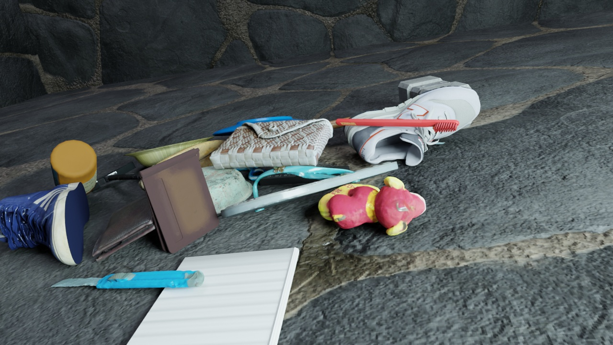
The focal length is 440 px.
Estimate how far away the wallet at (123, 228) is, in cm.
62.0
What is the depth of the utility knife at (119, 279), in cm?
50.5
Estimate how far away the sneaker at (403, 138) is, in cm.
74.1
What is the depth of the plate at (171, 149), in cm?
91.0
